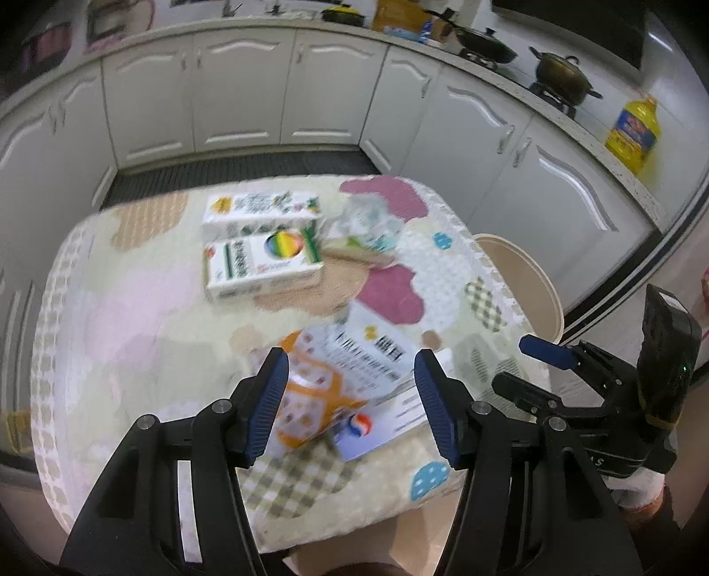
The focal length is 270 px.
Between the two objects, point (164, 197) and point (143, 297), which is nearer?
point (143, 297)

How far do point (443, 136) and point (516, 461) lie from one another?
1.050 m

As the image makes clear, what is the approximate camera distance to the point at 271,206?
0.254 m

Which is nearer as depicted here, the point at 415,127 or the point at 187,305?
the point at 187,305

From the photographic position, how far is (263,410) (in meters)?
0.082

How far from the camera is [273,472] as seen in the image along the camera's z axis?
0.157 m

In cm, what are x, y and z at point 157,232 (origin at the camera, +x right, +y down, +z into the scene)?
(-22.3, -6.5, 25.1)

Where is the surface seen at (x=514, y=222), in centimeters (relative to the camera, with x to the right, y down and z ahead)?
(48.4, -20.0, 68.7)

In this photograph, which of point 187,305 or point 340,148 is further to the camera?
point 340,148

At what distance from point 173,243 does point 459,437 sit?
304 mm

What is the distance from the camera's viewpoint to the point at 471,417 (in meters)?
0.071

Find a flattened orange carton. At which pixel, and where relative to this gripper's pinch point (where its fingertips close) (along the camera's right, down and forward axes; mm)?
[309, 398], offset (-24, 30, 23)

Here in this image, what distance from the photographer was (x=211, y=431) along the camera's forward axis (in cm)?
6.3

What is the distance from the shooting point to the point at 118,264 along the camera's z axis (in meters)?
0.216

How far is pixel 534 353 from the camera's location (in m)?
0.199

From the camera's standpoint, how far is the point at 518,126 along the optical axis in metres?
0.571

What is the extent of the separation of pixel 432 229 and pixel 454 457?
1.083 feet

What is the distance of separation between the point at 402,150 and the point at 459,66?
497 millimetres
